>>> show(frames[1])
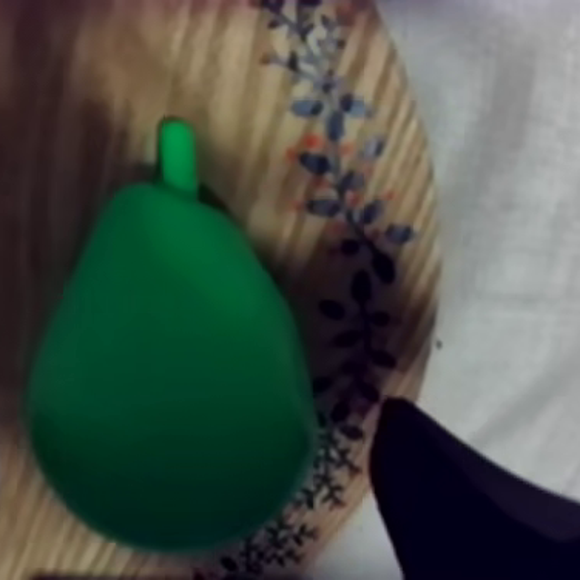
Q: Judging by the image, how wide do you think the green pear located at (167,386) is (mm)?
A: 58 mm
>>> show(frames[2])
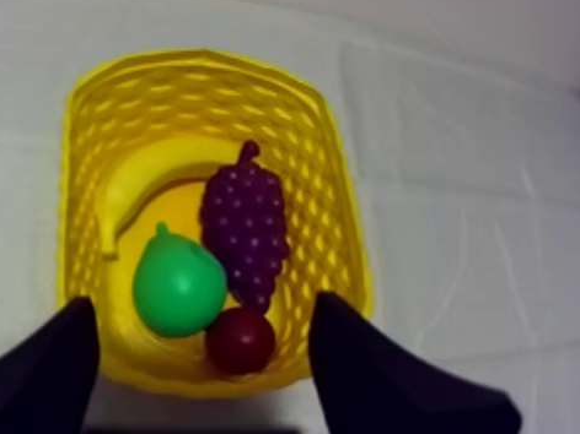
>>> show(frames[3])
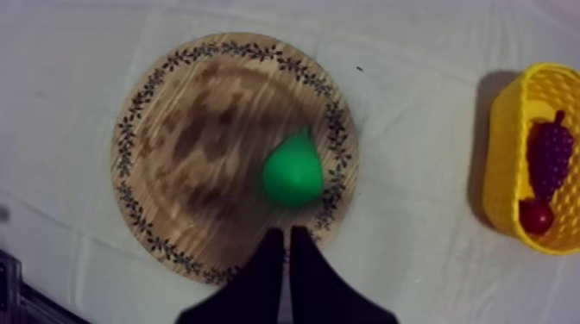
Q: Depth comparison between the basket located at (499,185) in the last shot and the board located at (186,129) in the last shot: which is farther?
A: the board
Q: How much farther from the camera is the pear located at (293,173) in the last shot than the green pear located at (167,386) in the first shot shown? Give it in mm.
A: 220 mm
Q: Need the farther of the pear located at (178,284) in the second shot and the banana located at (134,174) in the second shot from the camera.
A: the banana
